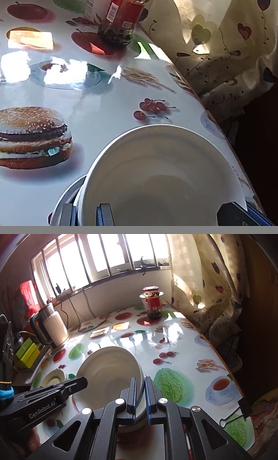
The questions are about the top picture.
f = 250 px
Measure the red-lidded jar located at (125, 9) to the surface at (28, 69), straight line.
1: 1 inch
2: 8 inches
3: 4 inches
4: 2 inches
2
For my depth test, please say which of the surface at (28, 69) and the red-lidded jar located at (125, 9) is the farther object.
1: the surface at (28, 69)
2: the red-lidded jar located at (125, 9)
2
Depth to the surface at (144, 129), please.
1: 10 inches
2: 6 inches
2
